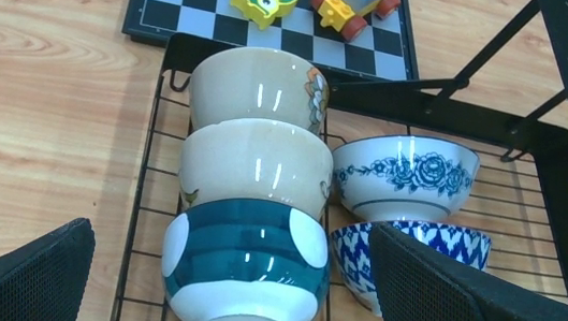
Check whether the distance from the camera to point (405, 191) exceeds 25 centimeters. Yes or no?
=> yes
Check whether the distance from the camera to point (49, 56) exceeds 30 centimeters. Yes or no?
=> yes
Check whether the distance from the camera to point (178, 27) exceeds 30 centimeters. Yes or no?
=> yes
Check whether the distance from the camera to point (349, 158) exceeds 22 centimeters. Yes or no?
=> yes
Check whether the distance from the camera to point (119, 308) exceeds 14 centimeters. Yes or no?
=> yes
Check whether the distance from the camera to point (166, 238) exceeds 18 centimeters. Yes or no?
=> yes
